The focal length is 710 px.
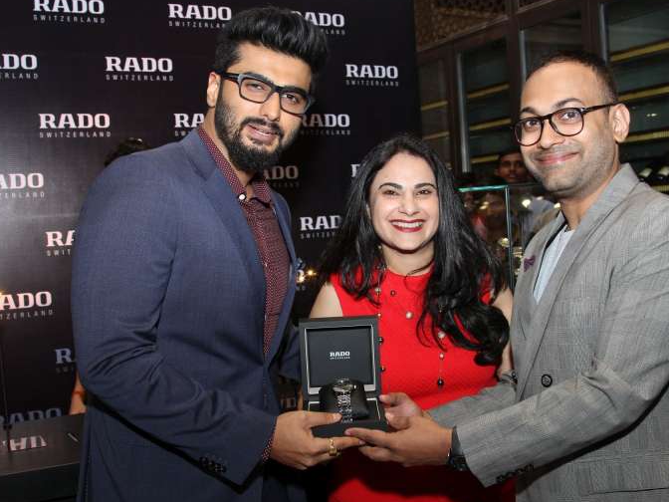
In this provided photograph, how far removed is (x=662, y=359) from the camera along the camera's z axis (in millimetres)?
1448

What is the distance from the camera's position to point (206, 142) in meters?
1.84

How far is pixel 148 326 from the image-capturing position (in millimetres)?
1530

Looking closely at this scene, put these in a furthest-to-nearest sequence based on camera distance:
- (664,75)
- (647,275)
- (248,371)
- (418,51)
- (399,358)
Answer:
(418,51)
(664,75)
(399,358)
(248,371)
(647,275)

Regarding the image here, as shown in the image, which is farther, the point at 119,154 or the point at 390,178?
the point at 119,154

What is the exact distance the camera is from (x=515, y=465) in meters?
1.56

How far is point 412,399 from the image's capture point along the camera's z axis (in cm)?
208

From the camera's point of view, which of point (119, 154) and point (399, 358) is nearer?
point (399, 358)

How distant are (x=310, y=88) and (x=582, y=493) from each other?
3.99 ft

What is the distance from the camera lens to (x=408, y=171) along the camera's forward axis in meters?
2.23

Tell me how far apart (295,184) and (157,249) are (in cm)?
256

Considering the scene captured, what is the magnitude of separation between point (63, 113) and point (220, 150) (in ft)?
6.82

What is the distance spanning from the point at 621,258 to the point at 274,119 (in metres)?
0.91

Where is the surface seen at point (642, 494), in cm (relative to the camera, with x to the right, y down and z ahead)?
(65, 52, 148)

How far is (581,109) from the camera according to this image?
5.57 feet

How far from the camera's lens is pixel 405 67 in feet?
14.2

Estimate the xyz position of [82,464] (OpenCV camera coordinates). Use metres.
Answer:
(-0.61, 0.52, 1.73)

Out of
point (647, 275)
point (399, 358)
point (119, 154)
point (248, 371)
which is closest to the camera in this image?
point (647, 275)

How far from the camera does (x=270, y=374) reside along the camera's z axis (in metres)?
1.87

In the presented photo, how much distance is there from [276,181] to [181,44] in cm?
88

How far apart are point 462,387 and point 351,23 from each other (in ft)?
8.96

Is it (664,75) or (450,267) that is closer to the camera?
(450,267)

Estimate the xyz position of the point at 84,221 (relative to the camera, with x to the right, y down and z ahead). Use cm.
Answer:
(-55, -6, 157)
